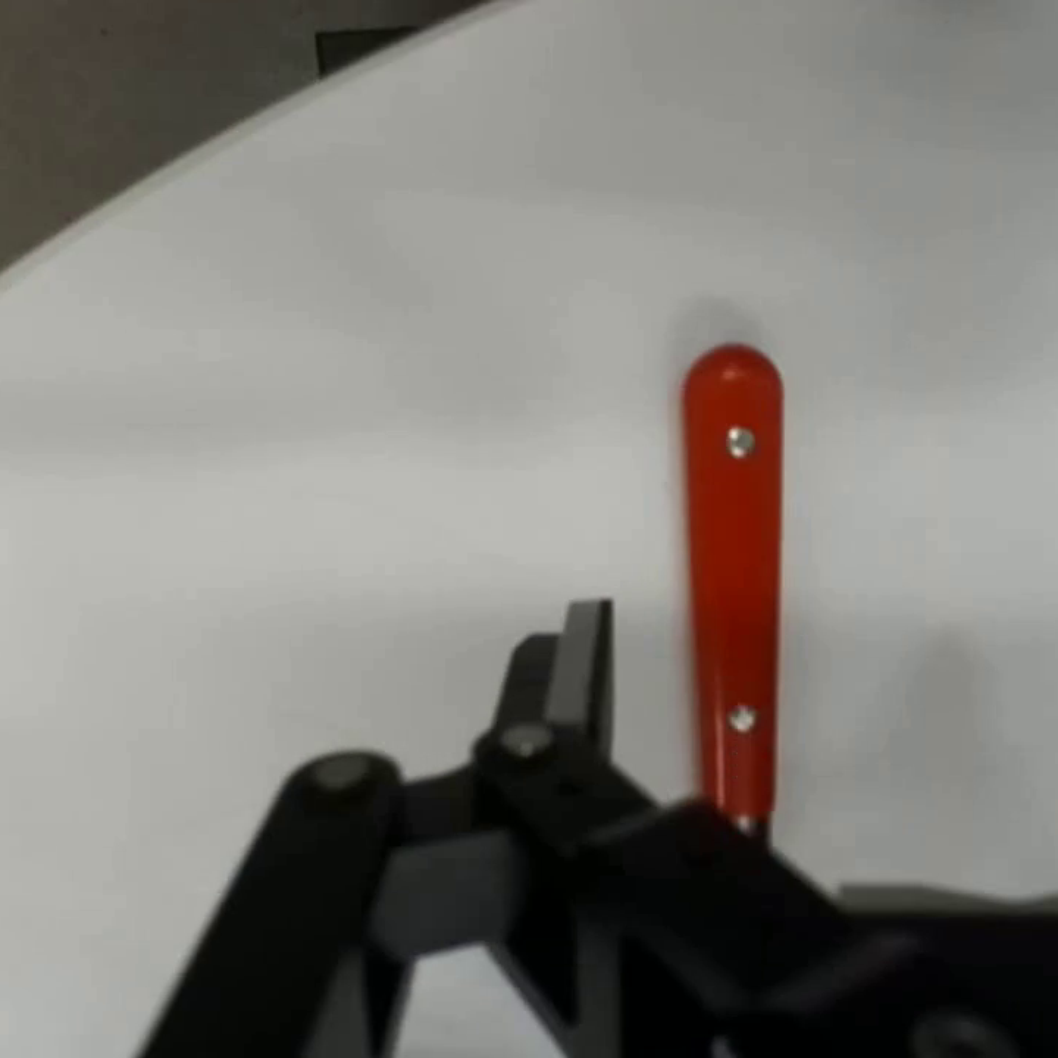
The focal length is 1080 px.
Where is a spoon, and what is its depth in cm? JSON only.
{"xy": [736, 572], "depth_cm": 19.0}
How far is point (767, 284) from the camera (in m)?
0.186
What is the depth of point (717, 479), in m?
0.186
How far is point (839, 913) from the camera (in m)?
0.087
